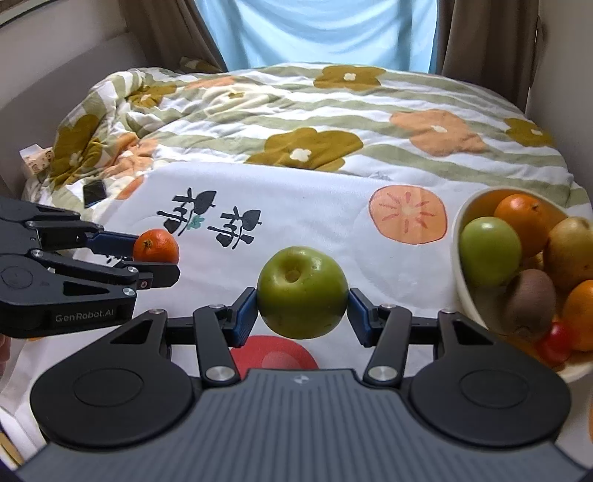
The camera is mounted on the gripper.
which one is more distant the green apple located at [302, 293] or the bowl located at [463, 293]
bowl

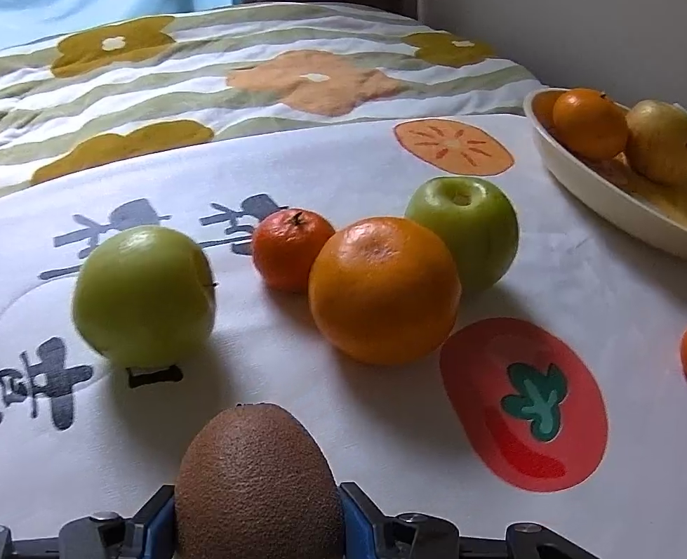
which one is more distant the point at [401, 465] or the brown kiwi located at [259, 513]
point at [401, 465]

